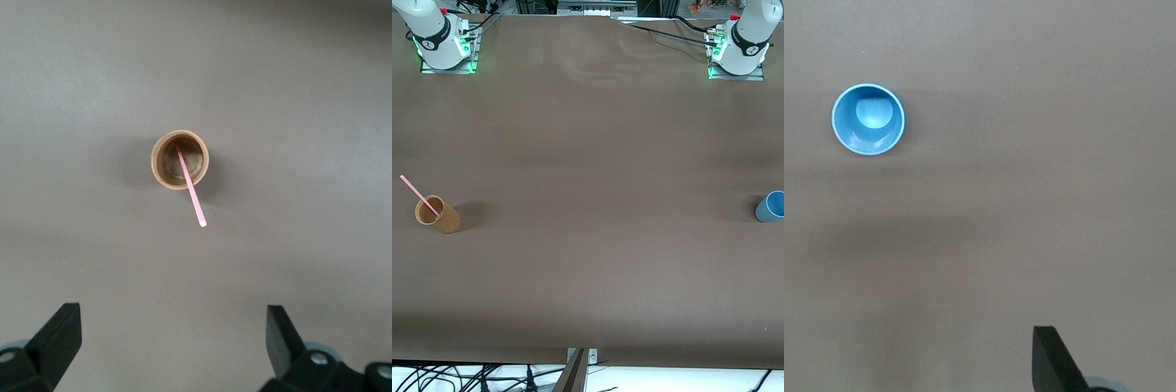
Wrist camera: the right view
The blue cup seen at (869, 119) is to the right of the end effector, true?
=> no
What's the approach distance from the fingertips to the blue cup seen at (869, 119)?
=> 16.0 in
